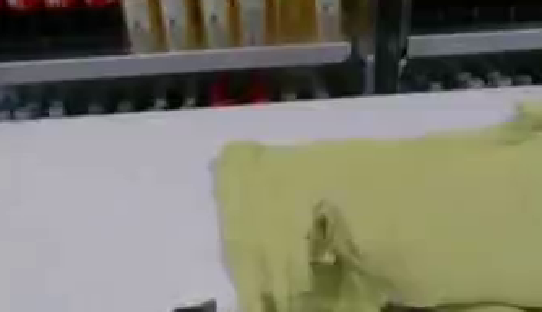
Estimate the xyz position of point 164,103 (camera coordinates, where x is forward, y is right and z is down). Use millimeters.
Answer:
(1234, -244, -119)

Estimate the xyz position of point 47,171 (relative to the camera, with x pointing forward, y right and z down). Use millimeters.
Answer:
(445, -186, 13)

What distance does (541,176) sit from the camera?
40.4cm

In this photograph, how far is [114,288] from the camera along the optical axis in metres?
0.30

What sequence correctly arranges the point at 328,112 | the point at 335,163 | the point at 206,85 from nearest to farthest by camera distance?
the point at 335,163
the point at 328,112
the point at 206,85

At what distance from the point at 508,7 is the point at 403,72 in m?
0.28

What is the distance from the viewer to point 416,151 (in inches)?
17.67

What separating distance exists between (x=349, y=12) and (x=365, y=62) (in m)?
0.11

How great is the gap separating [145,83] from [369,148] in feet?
3.07

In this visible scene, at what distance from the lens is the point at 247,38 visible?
106.9 centimetres

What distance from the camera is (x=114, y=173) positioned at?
1.436ft

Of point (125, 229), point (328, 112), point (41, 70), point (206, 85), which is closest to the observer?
point (125, 229)

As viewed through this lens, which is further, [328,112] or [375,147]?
[328,112]

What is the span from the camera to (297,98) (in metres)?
1.26

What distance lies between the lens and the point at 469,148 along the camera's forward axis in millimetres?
448

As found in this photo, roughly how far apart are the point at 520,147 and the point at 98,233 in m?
0.34

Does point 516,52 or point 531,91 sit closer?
point 531,91

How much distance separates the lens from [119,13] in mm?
1045

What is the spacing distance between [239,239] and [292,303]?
0.07 meters

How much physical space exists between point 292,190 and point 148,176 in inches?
4.72

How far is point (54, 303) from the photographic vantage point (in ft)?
0.96

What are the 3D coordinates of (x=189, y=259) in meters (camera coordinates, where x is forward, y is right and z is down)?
(0.327, -0.050, 0.063)
